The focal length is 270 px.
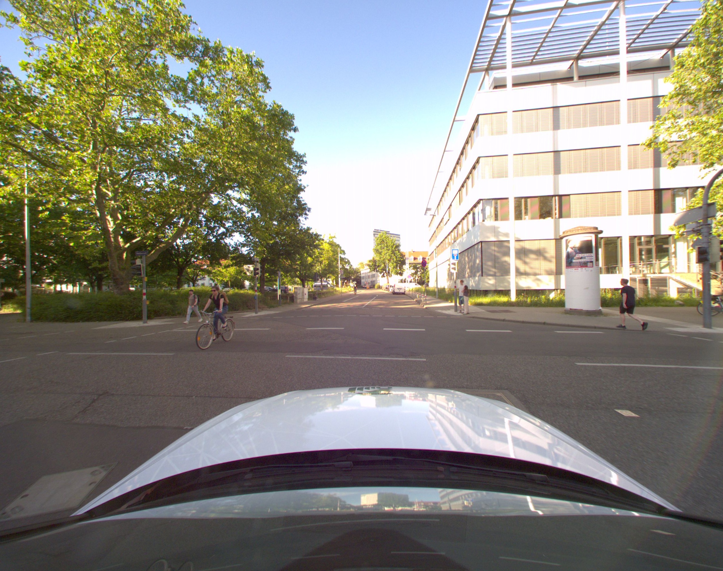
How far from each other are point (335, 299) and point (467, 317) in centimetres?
2110

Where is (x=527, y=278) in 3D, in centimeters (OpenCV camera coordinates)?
(1389, -48, 2330)

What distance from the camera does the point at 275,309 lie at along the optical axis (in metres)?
19.6

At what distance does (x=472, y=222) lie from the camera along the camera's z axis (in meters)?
27.4

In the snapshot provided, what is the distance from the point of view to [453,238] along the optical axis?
3726 cm

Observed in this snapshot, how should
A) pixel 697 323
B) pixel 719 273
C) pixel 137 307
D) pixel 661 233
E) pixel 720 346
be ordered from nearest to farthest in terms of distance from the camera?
pixel 720 346, pixel 697 323, pixel 137 307, pixel 719 273, pixel 661 233

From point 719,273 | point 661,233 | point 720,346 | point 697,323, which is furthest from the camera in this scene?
point 661,233

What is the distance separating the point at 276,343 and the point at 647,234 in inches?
1205

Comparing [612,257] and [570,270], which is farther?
[612,257]

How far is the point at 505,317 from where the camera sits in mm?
12344

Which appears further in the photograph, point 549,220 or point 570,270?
point 549,220

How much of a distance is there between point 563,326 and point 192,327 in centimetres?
1527

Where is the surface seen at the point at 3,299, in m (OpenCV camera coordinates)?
(-31.20, 1.30, 23.25)

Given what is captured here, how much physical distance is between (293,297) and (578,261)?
74.5ft

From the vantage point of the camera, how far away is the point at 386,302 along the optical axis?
25.2 m

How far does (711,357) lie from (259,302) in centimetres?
2068

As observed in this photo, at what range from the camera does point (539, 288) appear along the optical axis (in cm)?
2318

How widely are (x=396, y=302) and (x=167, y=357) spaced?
19.3m

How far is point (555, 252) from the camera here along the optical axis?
23.1 m

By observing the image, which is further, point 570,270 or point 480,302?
point 480,302

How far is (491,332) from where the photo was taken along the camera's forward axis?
875 cm

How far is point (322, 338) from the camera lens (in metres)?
8.07

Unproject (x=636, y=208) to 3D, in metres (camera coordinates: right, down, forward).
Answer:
(22.31, -6.18, 22.31)
